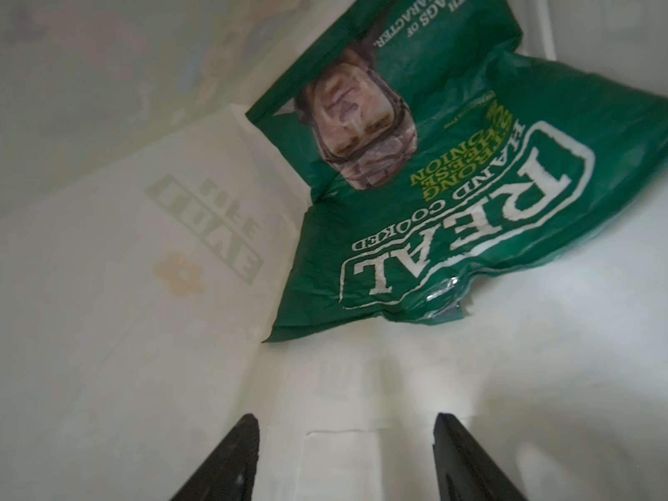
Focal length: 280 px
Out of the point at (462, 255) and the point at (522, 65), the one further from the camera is the point at (522, 65).
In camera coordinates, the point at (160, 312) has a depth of 13.9 cm.
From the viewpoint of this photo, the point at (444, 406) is 11.6 cm away.
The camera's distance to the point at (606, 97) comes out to 11.7 cm.
